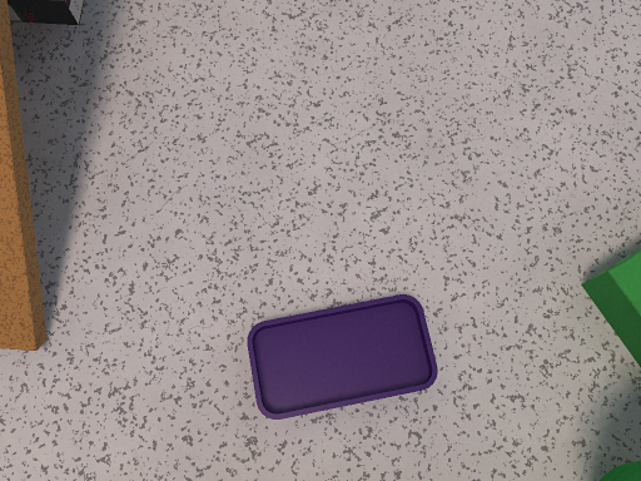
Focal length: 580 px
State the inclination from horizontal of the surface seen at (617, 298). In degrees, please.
about 90°
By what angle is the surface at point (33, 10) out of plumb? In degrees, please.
about 0°
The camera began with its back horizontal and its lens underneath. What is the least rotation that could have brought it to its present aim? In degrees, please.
about 16°
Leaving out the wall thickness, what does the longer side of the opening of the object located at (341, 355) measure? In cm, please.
about 7.3 centimetres
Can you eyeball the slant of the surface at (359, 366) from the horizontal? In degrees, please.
about 0°
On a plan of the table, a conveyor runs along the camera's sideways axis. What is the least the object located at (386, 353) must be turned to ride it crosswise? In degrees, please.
about 79°
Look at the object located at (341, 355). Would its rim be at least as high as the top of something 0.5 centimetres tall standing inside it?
yes
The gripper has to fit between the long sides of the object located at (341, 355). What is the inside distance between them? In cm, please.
about 3.7 centimetres
